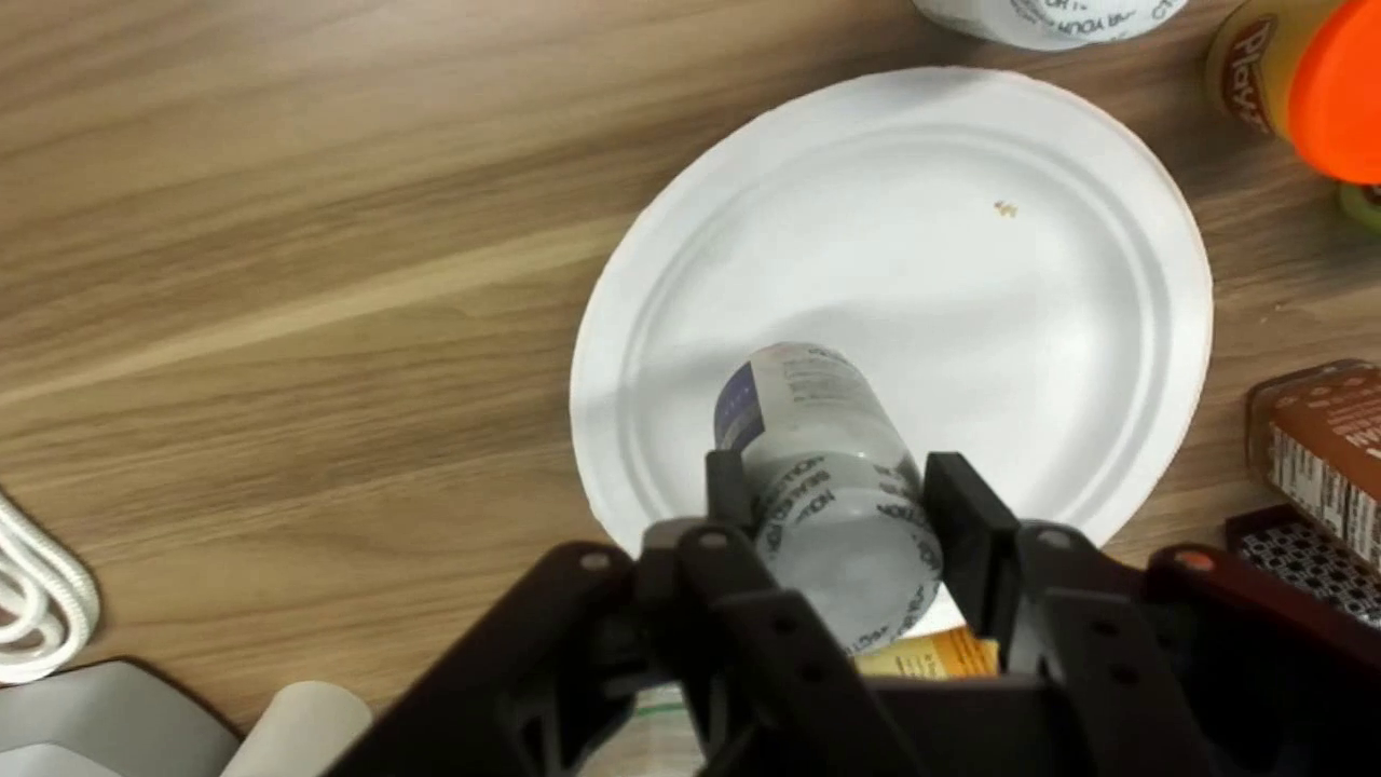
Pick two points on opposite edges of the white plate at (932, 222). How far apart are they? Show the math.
Actual span ≈ 20.4 cm
Edge pixels: (584, 313), (1211, 302)
Span in pixels = √((1211 − 584)² + (313 − 302)²) = 627 px
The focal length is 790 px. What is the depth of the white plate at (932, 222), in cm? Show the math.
Depth = focal length × actual span ÷ span in pixels = 790 × 20.4 ÷ 627 = 25.7 cm
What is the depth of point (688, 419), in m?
0.290
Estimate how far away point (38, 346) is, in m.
0.275
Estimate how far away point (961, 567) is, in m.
0.146
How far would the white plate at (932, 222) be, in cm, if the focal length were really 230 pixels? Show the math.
Depth = focal length × actual span ÷ span in pixels = 230 × 20.4 ÷ 627 = 7.5 cm
